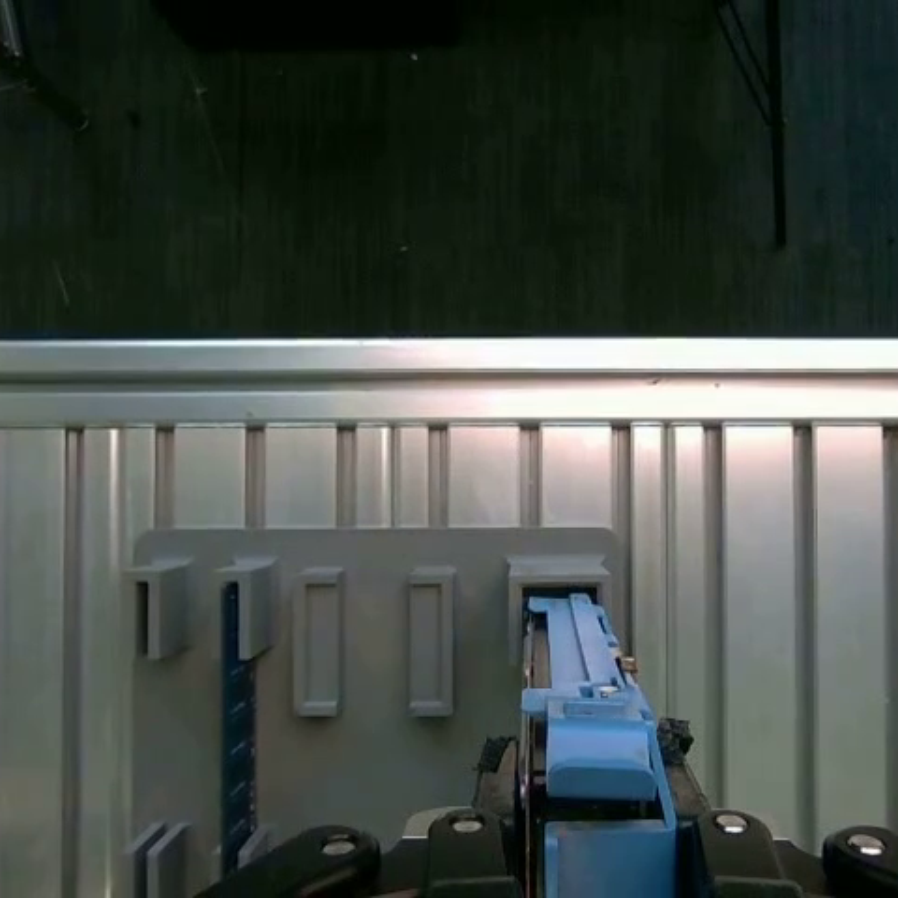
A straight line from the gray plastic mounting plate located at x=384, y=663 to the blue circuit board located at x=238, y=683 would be 5.7 cm long.
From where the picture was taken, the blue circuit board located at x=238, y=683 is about 29.2 cm away.
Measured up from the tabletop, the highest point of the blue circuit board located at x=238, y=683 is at 3.0 cm.
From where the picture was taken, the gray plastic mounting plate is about 30.7 cm away.
